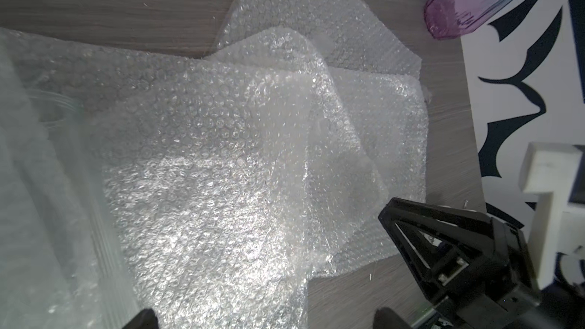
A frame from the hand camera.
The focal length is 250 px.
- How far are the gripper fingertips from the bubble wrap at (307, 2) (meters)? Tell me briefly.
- The bubble wrap at (307, 2) lies roughly 0.343 meters from the fingertips.
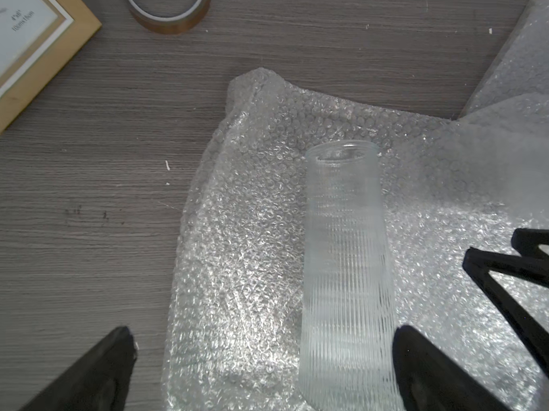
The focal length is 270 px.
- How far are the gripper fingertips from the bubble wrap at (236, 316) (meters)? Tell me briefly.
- The bubble wrap at (236, 316) lies roughly 0.175 meters from the fingertips.
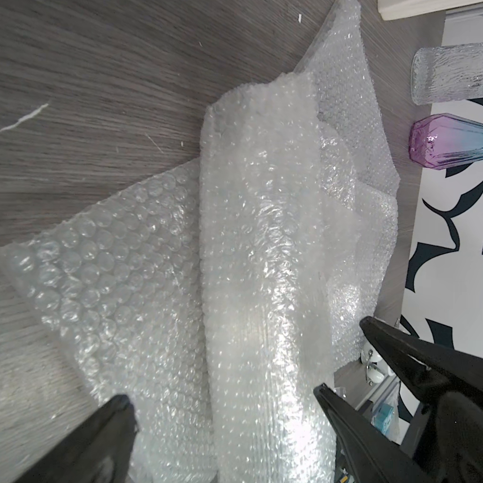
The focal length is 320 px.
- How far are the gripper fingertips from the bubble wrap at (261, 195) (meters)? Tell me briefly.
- The bubble wrap at (261, 195) lies roughly 0.117 meters from the fingertips.
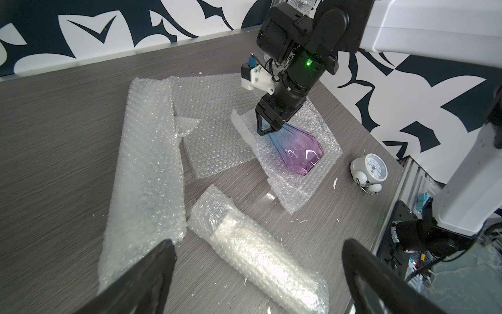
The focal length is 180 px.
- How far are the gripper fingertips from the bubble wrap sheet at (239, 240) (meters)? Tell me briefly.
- The bubble wrap sheet at (239, 240) lies roughly 0.197 meters from the fingertips.
